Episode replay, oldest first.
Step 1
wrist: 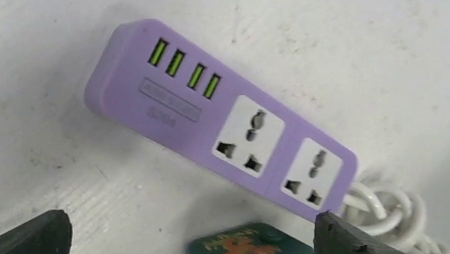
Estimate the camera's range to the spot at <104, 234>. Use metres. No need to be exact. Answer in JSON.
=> {"result_m": 0.23}
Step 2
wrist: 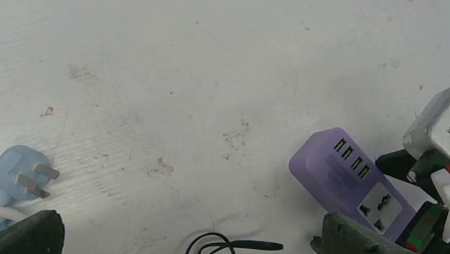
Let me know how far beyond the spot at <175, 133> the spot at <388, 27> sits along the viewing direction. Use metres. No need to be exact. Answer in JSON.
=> {"result_m": 0.09}
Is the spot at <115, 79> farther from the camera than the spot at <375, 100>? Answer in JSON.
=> {"result": false}
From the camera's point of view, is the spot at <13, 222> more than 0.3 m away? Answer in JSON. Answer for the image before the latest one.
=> {"result": false}
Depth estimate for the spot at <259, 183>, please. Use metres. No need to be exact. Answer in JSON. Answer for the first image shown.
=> {"result_m": 0.23}
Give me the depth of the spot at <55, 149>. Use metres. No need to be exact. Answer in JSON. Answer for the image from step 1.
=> {"result_m": 0.21}
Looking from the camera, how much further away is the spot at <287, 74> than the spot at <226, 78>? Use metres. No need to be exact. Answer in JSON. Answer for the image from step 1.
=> {"result_m": 0.05}
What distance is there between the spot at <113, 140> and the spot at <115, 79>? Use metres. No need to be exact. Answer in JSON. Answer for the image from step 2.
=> {"result_m": 0.05}
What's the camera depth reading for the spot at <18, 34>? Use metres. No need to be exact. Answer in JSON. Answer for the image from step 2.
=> {"result_m": 0.33}
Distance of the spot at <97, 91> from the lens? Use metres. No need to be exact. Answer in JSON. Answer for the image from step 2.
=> {"result_m": 0.34}
